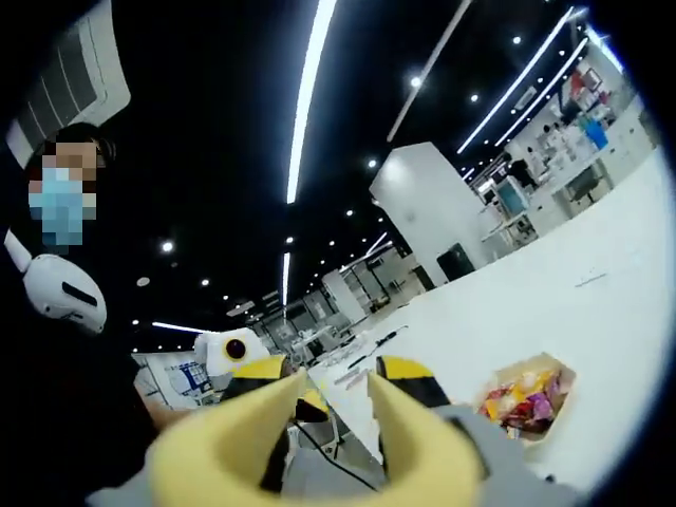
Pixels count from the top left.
The surface at 177,372 closer than 1.9m to the lens? (Y/N)
N.
Is the surface at 459,125 nearer than 6.1m to the camera or not? (Y/N)
Y.
What's the z-distance of the surface at 283,194 from the camera? I need it in m. Just the number.
2.9
Which of these two is further from the camera: the surface at 483,378, the surface at 311,138?
surface at 311,138
Depth of the surface at 321,331 from the viewer? I need it in m. Just the number.
5.0
does the surface at 400,195 exceed 5.7m in distance from the camera
(Y/N)
N.
